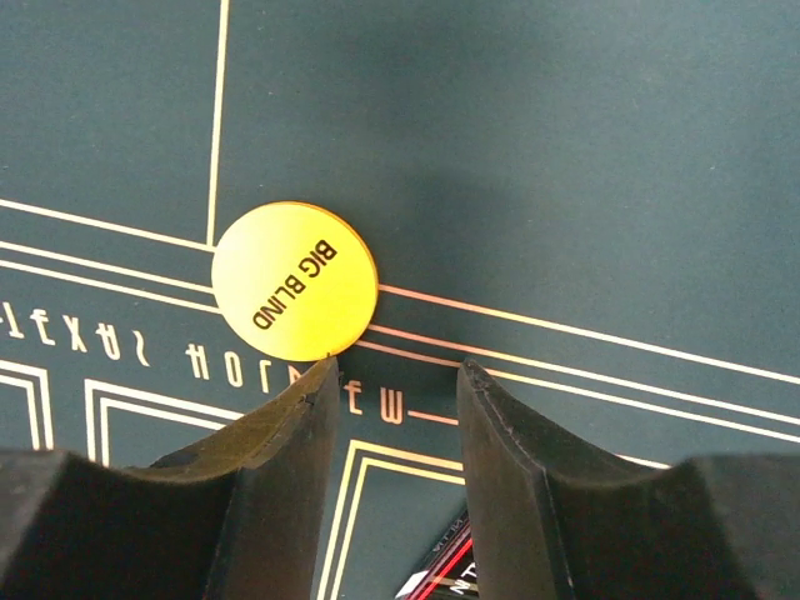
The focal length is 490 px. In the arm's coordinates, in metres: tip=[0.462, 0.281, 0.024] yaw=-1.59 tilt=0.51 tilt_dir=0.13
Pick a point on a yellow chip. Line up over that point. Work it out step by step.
Yellow chip: pixel (293, 269)
Spot straight below the gripper: (396, 366)
Error right in the image: about -0.029 m
Error up in the image: about 0.031 m
Image right, in the arm's axes = (cos(yaw), sin(yaw)) = (cos(-1.59), sin(-1.59)) = (-0.019, -1.000)
Image up, in the arm's axes = (-sin(yaw), cos(yaw)) = (1.000, -0.019)
Move = error right * image right + error up * image up = -0.029 * (-0.019, -1.000) + 0.031 * (1.000, -0.019) = (0.032, 0.028) m
New position = tip + move = (0.462, 0.281) + (0.032, 0.028) = (0.494, 0.309) m
Length of the move = sqrt(0.032^2 + 0.028^2) = 0.043 m
Lined up before moving (within 0.02 m)? 0.043 >= 0.02, so no
